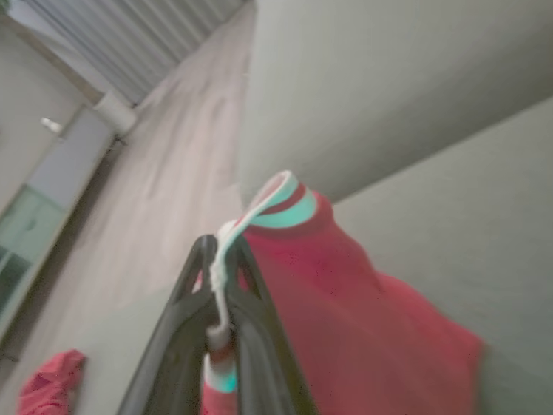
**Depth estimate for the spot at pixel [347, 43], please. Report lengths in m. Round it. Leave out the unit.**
0.6

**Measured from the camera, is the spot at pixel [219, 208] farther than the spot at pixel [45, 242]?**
no

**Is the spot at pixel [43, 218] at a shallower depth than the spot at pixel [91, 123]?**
yes

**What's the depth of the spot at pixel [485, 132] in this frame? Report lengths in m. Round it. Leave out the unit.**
0.3

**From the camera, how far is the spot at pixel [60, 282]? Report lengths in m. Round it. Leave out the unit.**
2.0

